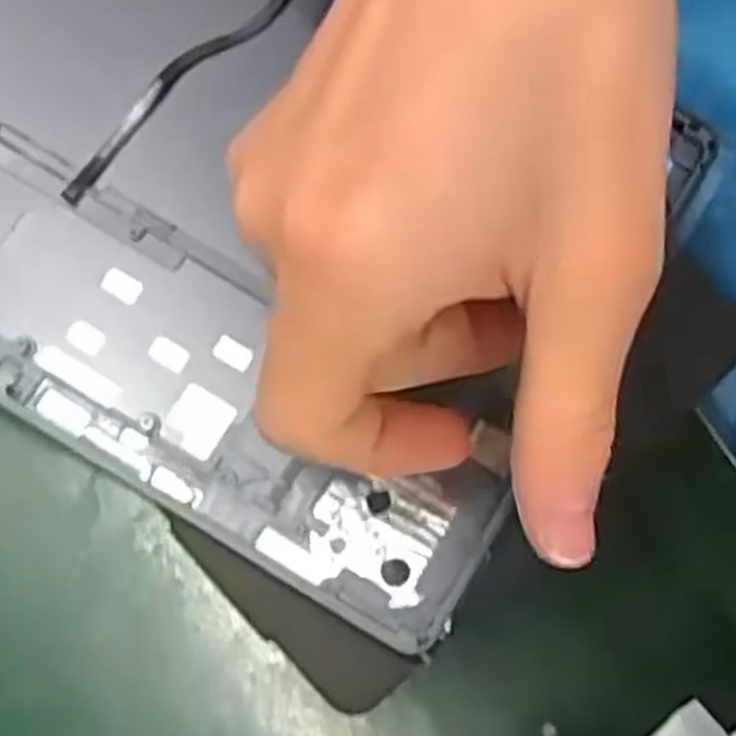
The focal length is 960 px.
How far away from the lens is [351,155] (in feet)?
0.555

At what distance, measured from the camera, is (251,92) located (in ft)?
0.906

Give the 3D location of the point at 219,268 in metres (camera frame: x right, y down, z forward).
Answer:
(-0.040, -0.026, 0.262)

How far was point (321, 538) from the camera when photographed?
9.67 inches

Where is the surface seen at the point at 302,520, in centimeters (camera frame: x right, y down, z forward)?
(-1.7, 3.9, 24.5)

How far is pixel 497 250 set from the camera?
0.581ft

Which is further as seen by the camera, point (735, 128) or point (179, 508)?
point (735, 128)

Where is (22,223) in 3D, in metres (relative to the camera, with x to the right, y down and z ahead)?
(-0.092, -0.038, 0.262)

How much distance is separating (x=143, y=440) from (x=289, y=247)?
97 mm

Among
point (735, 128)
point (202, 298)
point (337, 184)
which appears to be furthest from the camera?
point (735, 128)

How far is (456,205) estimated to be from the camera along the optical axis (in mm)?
169

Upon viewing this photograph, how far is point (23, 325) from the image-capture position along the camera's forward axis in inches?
10.07

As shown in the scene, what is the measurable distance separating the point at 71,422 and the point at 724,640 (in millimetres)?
189

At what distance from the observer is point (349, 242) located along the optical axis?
16.5 centimetres

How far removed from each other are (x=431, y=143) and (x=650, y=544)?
17.6 cm

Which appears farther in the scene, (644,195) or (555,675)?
(555,675)

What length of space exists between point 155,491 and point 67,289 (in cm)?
5.9

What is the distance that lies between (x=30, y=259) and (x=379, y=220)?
0.433ft

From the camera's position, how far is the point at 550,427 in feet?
0.637

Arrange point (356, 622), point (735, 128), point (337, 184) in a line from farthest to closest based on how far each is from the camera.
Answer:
point (735, 128)
point (356, 622)
point (337, 184)

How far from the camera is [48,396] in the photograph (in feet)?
0.822
